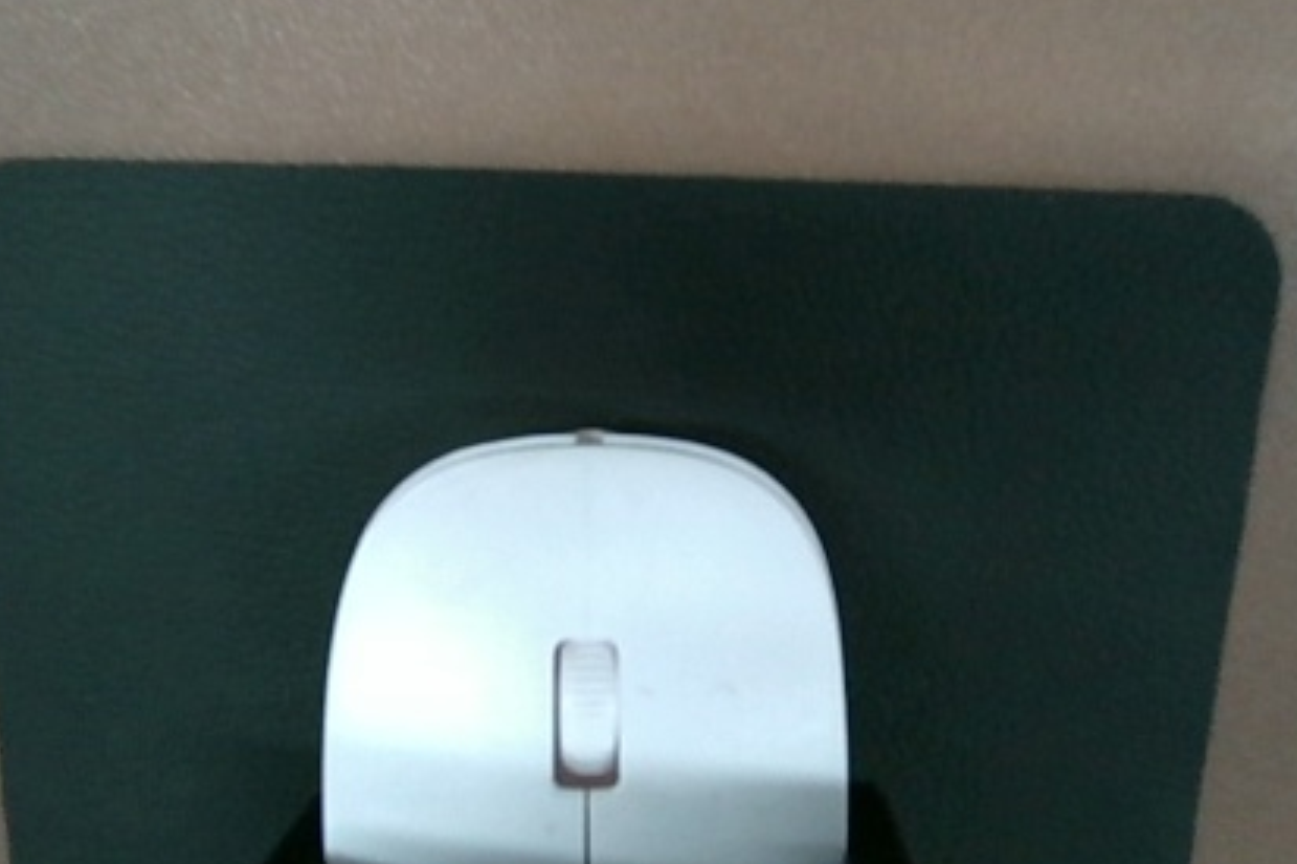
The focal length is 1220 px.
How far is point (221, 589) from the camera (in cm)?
15.8
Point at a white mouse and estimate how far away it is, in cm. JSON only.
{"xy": [585, 699], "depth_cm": 14.2}
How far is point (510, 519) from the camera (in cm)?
14.1
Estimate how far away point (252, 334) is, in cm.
15.0
